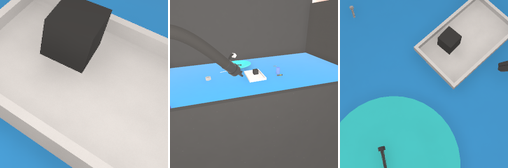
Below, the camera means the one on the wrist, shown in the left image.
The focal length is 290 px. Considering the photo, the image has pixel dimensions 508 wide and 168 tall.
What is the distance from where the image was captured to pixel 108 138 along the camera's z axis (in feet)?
0.663

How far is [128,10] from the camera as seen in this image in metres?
0.290

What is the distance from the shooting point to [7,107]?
7.18 inches

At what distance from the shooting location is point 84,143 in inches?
7.70
